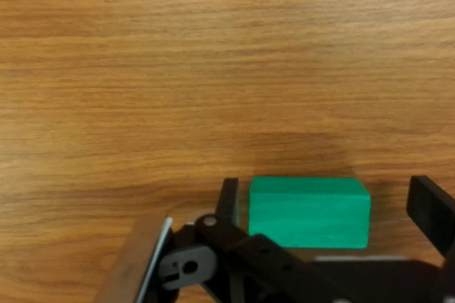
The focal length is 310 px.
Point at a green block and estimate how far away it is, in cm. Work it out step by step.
Position in the image: (310, 215)
Endpoints: (249, 211), (369, 213)
Size in the image = sqrt((369 - 249)^2 + (213 - 211)^2) = 120 px
True size: about 6.1 cm
Distance from the camera = focal length * true size / size in the image = 310 * 6.1 / 120 = 15.8 cm
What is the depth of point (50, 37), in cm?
17.4
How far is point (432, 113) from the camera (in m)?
0.175
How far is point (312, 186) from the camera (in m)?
0.171
